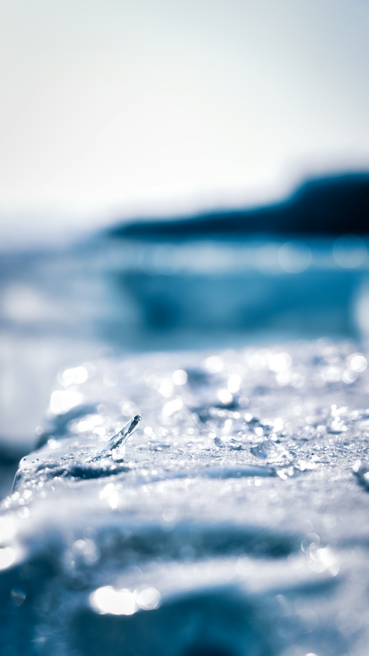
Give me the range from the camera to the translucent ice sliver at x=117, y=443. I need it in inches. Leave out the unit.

10.1

